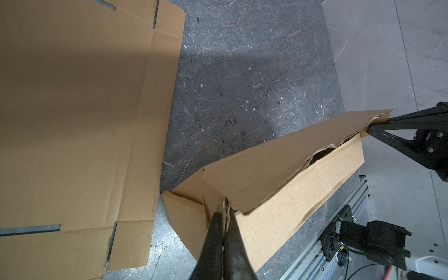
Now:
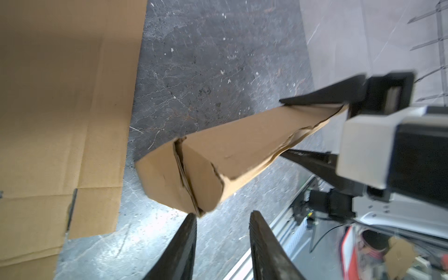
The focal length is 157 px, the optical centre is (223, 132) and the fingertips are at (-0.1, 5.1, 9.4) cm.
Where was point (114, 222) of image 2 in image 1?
[146, 255]
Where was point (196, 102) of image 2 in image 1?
[222, 132]
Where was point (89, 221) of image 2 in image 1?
[125, 254]
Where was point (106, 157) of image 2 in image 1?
[142, 192]
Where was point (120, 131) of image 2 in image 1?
[154, 167]
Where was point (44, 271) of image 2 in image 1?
out of view
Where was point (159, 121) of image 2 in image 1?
[188, 154]
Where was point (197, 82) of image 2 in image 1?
[223, 113]
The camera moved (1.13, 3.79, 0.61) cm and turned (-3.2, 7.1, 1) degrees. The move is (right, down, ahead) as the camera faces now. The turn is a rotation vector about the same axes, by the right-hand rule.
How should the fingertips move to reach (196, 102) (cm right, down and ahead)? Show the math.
Match in image 1: (222, 132)
Lens distortion: small
Corrected for the turn = (222, 132) rotated by (3.2, -7.1, -1) degrees = (202, 123)
Parallax in y = 123 - 102 = 21 px
Pixels from centre = 123 - 132 = -9 px
Depth = (focal length * move down - pixels from centre * move ahead) / parallax = (157 * 3.79 - (-9) * 0.61) / 21 = (595.03 - (-5.49)) / 21 = 600.52 / 21 = 28.6 cm
Right of the camera ~ -5.0 cm
Down from the camera ~ -5.2 cm
Offset = (right, down, depth) - fingertips = (-5.0, -5.2, 28.6) - (-0.1, 5.1, 9.4) = (-4.9, -10.3, 19.2) cm
If I closed now, would that point be between the fingertips? no
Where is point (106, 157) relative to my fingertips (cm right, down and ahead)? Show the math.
Match in image 1: (142, 192)
Lens distortion: small, but non-square pixels can throw off triangulation
Estimated depth ~ 19.9 cm
Right of the camera ~ -14.8 cm
Down from the camera ~ 3.0 cm
Offset = (right, down, depth) - fingertips = (-14.8, 3.0, 19.9) - (-0.1, 5.1, 9.4) = (-14.7, -2.1, 10.5) cm
If I closed now, would that point be between the fingertips? no
